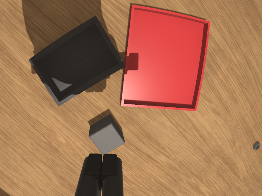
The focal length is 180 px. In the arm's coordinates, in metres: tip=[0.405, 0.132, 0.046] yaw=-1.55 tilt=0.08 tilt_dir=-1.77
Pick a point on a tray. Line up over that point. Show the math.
Tray: at (76, 61)
Where the gripper would land: (101, 109)
Offset right in the picture ≈ -0.033 m
Offset up in the picture ≈ 0.069 m
Picture right, in the arm's axes = (cos(yaw), sin(yaw)) = (cos(-1.55), sin(-1.55)) = (0.021, -1.000)
Picture up, in the arm's axes = (-sin(yaw), cos(yaw)) = (1.000, 0.021)
Move = offset right × picture right + offset up × picture up = -0.033 × (0.021, -1.000) + 0.069 × (1.000, 0.021) = (0.068, 0.034) m
Target = tip + move = (0.405, 0.132) + (0.068, 0.034) = (0.473, 0.166) m
Length of the move = √(0.068² + 0.034²) = 0.076 m
Lined up before the move (within 0.02 m)? 0.076 ≥ 0.02, so no
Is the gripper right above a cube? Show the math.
Cube: at (106, 134)
Where the gripper would land: (101, 109)
Offset right in the picture ≈ 0.005 m
Offset up in the picture ≈ -0.023 m
Picture right, in the arm's axes = (cos(yaw), sin(yaw)) = (cos(-1.55), sin(-1.55)) = (0.021, -1.000)
Picture up, in the arm's axes = (-sin(yaw), cos(yaw)) = (1.000, 0.021)
Move = offset right × picture right + offset up × picture up = 0.005 × (0.021, -1.000) + (-0.023) × (1.000, 0.021) = (-0.023, -0.005) m
Target = tip + move = (0.405, 0.132) + (-0.023, -0.005) = (0.382, 0.127) m
Length of the move = √((-0.023)² + (-0.005)²) = 0.024 m
Lined up (within 0.02 m)? 0.024 ≥ 0.02, so no
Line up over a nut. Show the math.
Nut: at (256, 146)
Where the gripper would land: (101, 109)
Offset right in the picture ≈ 0.318 m
Offset up in the picture ≈ -0.090 m
Picture right, in the arm's axes = (cos(yaw), sin(yaw)) = (cos(-1.55), sin(-1.55)) = (0.021, -1.000)
Picture up, in the arm's axes = (-sin(yaw), cos(yaw)) = (1.000, 0.021)
Move = offset right × picture right + offset up × picture up = 0.318 × (0.021, -1.000) + (-0.090) × (1.000, 0.021) = (-0.083, -0.320) m
Target = tip + move = (0.405, 0.132) + (-0.083, -0.320) = (0.322, -0.188) m
Length of the move = √((-0.083)² + (-0.320)²) = 0.331 m
Lined up before the move (within 0.02 m)? 0.331 ≥ 0.02, so no
